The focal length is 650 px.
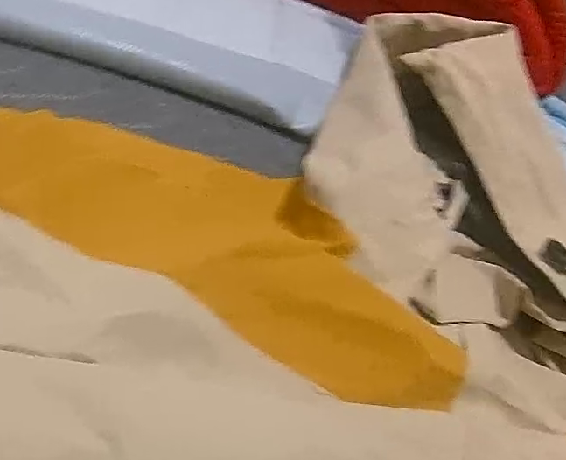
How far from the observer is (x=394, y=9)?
25.15 inches

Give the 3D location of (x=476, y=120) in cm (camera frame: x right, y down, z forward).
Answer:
(13.7, -8.1, 44.4)

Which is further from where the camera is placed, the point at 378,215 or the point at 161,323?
the point at 378,215

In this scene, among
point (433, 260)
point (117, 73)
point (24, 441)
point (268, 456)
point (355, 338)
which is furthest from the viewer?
point (117, 73)

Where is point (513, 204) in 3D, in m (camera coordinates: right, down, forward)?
(0.161, -0.023, 0.435)

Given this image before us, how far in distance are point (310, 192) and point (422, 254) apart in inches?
2.87

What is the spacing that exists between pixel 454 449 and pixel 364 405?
2.08 inches

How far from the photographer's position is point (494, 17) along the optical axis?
62.2cm

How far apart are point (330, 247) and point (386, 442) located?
0.109m

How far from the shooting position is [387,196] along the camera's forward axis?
378mm

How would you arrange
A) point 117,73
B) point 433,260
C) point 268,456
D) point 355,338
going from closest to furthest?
point 268,456, point 355,338, point 433,260, point 117,73

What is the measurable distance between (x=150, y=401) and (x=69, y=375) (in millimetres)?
35

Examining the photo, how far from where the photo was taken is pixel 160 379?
26.0 cm

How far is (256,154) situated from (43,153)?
7.12 inches

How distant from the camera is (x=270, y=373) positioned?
11.46 inches

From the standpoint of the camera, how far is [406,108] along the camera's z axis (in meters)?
0.479

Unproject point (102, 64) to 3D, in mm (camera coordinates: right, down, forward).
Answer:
(-129, -128, 464)

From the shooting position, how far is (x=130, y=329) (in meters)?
0.257

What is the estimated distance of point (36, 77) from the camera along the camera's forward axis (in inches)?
16.68

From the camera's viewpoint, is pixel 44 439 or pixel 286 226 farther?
pixel 286 226

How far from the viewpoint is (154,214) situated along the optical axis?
11.93 inches

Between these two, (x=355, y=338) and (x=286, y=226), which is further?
(x=286, y=226)

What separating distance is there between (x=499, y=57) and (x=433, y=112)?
2.84 inches
